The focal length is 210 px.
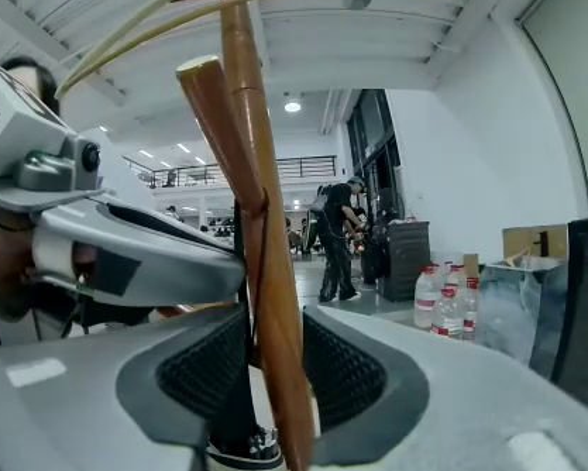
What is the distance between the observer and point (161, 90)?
1.859 m

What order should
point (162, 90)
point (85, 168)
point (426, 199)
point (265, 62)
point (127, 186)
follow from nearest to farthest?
point (85, 168) < point (265, 62) < point (162, 90) < point (426, 199) < point (127, 186)

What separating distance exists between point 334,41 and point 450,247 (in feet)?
8.035

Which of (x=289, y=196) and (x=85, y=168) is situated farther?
(x=289, y=196)

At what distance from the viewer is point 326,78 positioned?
1.822 metres

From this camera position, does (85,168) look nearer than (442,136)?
Yes

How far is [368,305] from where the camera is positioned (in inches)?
86.81

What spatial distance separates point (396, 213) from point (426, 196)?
613mm

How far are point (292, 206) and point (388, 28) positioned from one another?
5.108 meters

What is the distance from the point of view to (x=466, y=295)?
1.396 meters

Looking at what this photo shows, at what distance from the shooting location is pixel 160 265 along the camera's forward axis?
0.090m

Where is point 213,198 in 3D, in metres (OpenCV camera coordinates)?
(-2.455, -1.115, 6.188)

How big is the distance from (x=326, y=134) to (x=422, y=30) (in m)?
5.045

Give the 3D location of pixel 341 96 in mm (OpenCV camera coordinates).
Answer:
(1283, -3463, 4710)

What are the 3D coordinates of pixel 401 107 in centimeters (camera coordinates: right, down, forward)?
(163.9, -183.7, 269.9)

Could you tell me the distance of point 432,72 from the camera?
5.838ft

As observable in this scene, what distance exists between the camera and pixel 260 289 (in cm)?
12.6

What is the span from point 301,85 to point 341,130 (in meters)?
4.271

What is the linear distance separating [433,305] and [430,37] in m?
2.483

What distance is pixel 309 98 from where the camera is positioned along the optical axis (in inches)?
193.39

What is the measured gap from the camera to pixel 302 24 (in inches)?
52.71

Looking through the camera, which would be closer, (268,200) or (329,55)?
(268,200)

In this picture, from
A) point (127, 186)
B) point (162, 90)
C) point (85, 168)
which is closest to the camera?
point (85, 168)
